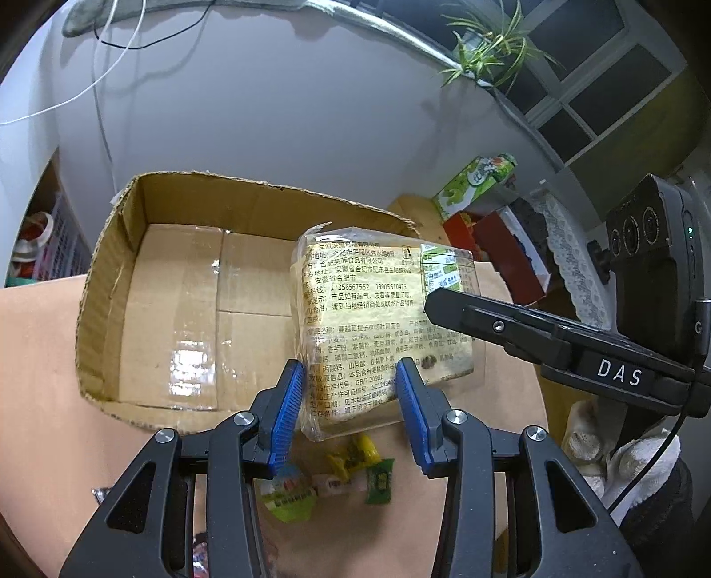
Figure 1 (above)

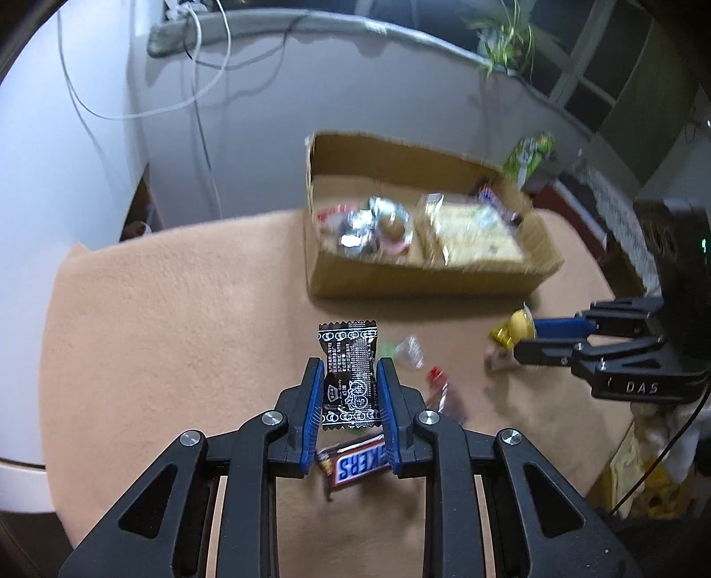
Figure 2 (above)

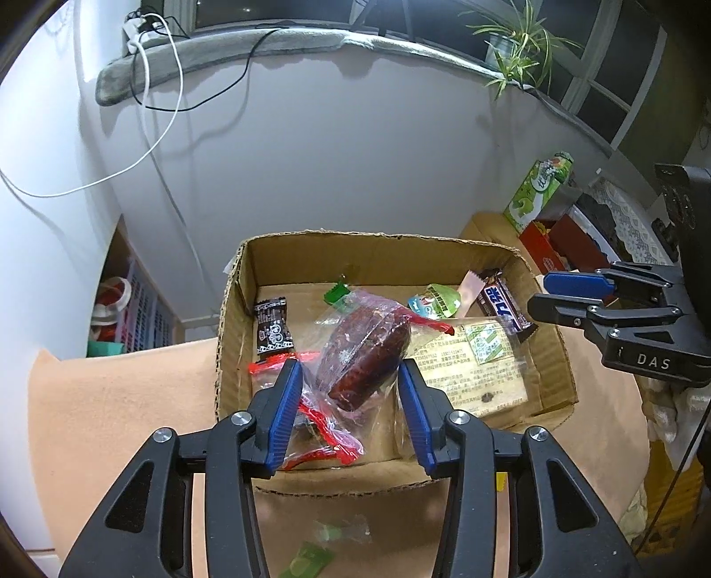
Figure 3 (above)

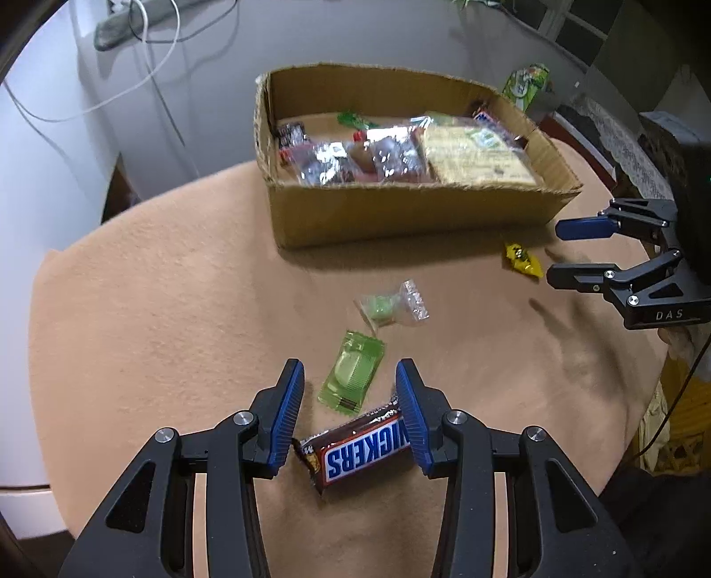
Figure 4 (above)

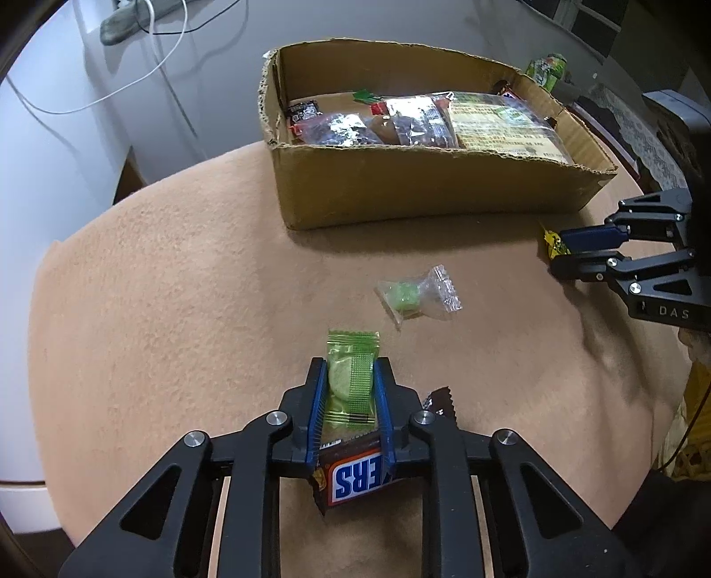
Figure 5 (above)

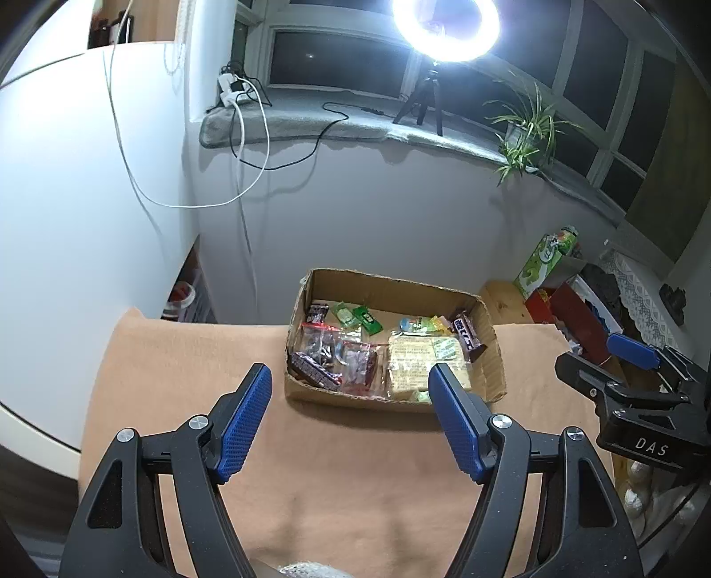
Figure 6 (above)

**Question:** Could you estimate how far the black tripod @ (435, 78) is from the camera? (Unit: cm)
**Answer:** 48.4

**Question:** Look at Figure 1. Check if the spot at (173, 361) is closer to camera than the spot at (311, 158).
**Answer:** Yes

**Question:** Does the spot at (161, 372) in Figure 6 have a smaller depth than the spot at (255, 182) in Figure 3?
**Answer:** Yes

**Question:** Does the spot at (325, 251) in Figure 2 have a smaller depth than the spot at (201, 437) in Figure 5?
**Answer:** No

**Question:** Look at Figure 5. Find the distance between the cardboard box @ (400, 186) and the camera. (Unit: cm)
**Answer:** 11.9

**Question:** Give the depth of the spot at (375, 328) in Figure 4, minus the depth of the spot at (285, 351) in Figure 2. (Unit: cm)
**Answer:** -2.9

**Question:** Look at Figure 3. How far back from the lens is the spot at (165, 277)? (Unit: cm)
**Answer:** 62.9

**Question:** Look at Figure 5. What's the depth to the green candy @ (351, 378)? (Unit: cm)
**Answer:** 11.8

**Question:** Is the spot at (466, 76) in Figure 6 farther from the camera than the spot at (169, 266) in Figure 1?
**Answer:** Yes

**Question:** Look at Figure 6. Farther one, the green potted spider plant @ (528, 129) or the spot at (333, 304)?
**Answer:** green potted spider plant @ (528, 129)

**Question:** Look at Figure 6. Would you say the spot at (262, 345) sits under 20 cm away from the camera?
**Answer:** No

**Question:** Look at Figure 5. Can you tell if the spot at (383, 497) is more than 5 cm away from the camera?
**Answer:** Yes

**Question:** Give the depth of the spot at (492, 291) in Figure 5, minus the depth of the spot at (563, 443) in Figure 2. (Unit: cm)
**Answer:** -4.4

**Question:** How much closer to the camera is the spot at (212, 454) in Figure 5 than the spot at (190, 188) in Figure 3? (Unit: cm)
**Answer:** 38.8

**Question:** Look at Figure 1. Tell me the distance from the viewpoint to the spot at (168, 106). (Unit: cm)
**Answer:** 32.6

